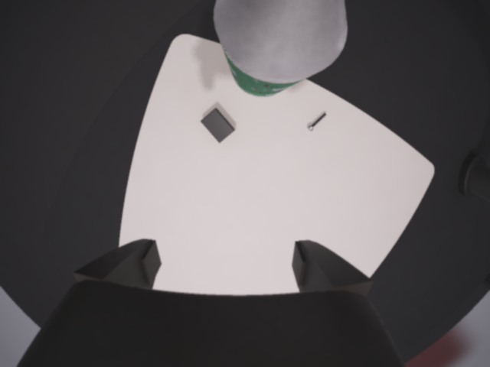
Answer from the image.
State whether the bottle at (x=279, y=40) appears left or right of the gripper. Answer: right
State whether the bolt at (x=316, y=122) appears left or right of the gripper. Answer: right
State whether the block at (x=217, y=125) appears left or right of the gripper. Answer: left
State whether pixel (x=449, y=199) appears left or right of the gripper. Answer: right
State whether pixel (x=175, y=40) appears left or right of the gripper. Answer: left
State whether pixel (x=193, y=153) appears left or right of the gripper. Answer: left
To line the tool tip up with the bolt at (x=316, y=122), do you move up or down in the image? Answer: The answer is up.
how far away is the bottle at (x=279, y=40) from the camera in this shot Answer: The depth is 6.9 centimeters.
